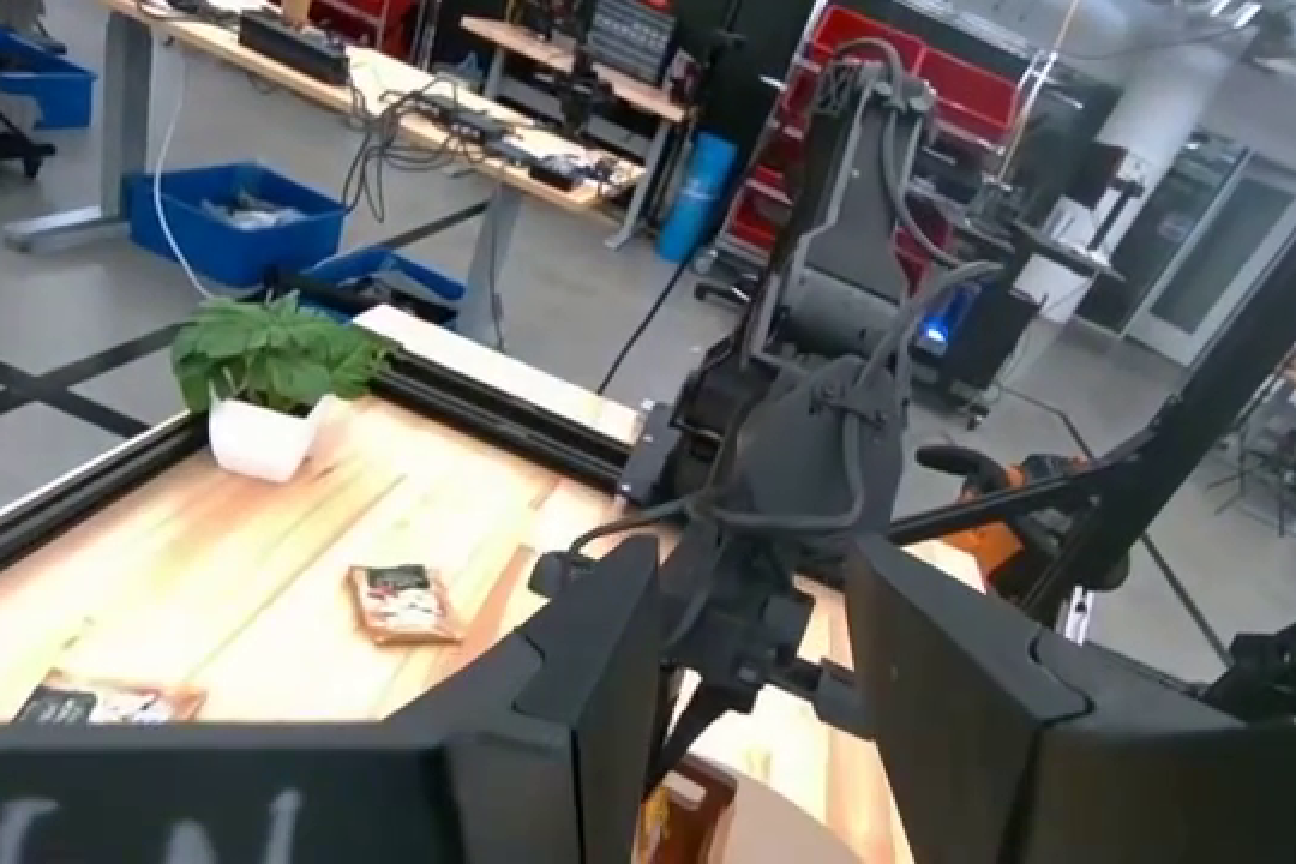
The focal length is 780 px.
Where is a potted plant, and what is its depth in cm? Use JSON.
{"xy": [272, 358], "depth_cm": 52.6}
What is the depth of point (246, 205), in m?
2.746
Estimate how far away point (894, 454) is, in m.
0.302
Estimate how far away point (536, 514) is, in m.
0.676
